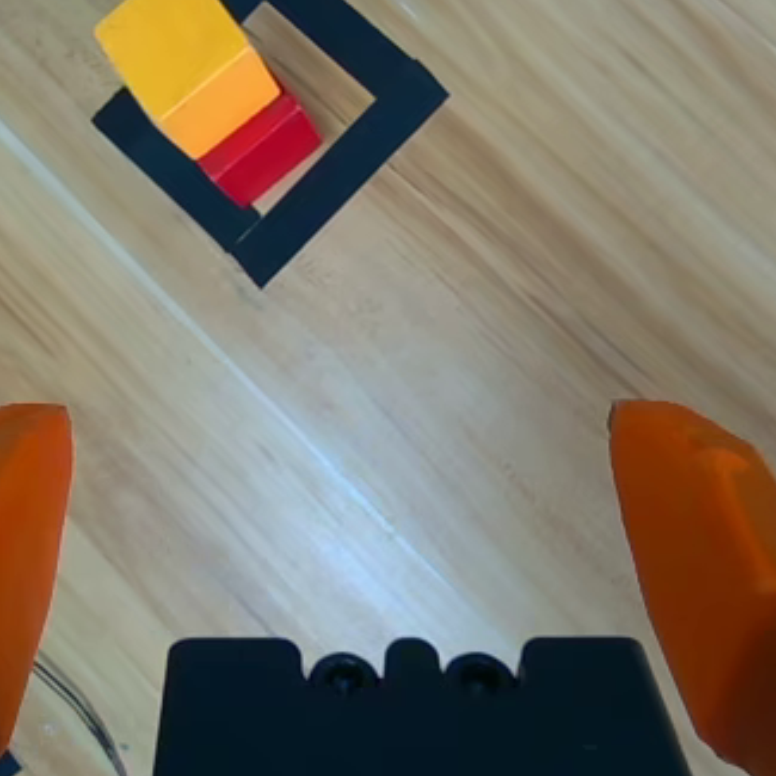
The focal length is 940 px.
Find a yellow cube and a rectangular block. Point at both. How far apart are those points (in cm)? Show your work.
Yellow cube: at (192, 70), depth ~ 28.6 cm
Rectangular block: at (275, 142), depth ~ 33.1 cm
Gap across the image ~ 2.6 cm
Depth gap = 33.1 - 28.6 = 4.5 cm
Total distance = sqrt(gap across the image**2 + depth gap**2) = sqrt(2.6**2 + 4.5**2) = 5.2 cm
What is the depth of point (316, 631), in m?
0.351
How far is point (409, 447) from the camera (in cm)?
34.7
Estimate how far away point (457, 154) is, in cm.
34.9
